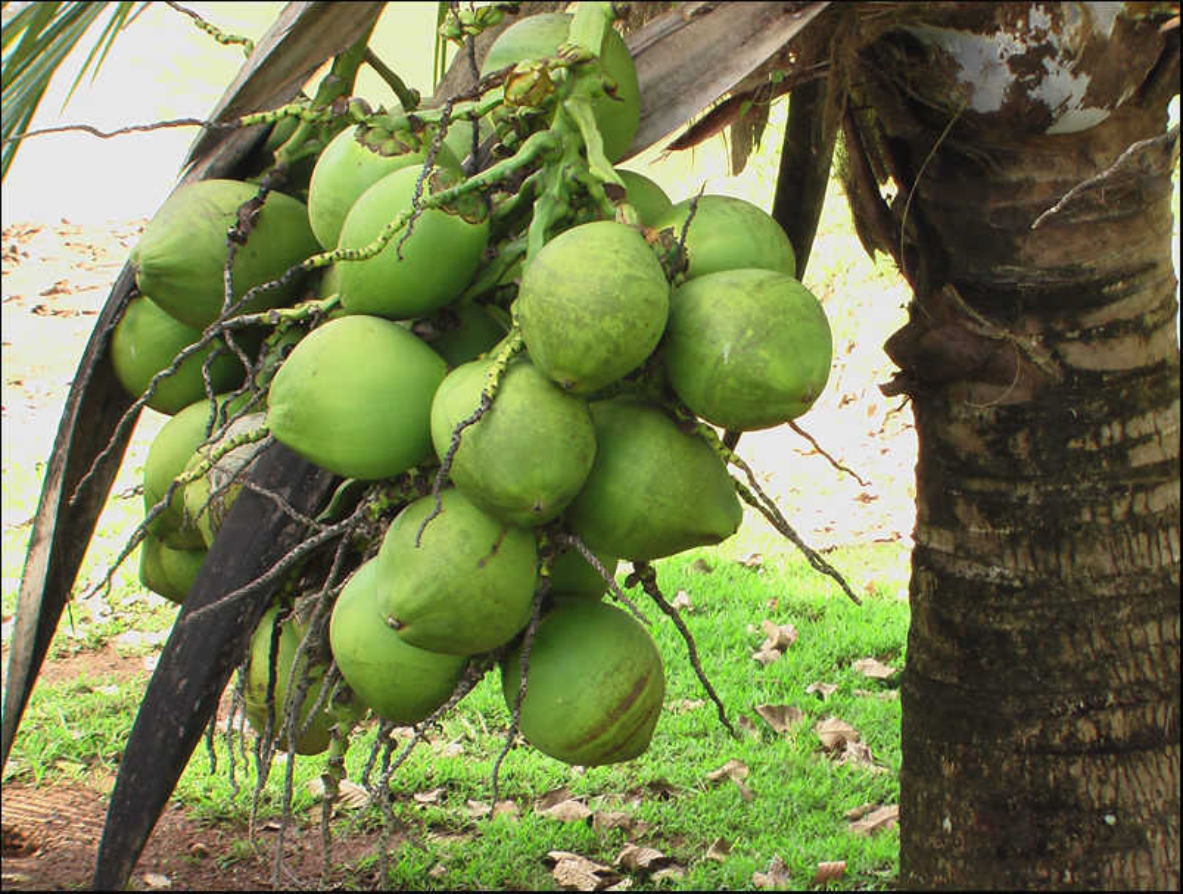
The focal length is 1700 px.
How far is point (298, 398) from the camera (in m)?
1.91
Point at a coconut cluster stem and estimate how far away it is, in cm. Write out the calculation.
Position in the image: (475, 419)
Endpoints: (416, 545), (516, 324)
Apparent size = √((516 - 416)² + (545 - 324)²) = 243 px
Real size ≈ 25.9 cm
Depth = focal length × real size / apparent size = 1700 × 25.9 / 243 = 181.2 cm
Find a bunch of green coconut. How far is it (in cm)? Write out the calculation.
Position in the image: (470, 404)
Endpoints: (134, 392), (818, 392)
Apparent size = 818 - 134 = 684 px
Real size ≈ 77.2 cm
Depth = focal length × real size / apparent size = 1700 × 77.2 / 684 = 191.9 cm
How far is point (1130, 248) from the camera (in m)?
2.30
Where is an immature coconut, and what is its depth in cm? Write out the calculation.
Position in the image: (202, 251)
Endpoints: (136, 271), (311, 227)
Apparent size = √((311 - 136)² + (271 - 227)²) = 180 px
Real size ≈ 23.1 cm
Depth = focal length × real size / apparent size = 1700 × 23.1 / 180 = 218.2 cm
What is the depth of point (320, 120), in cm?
218.9
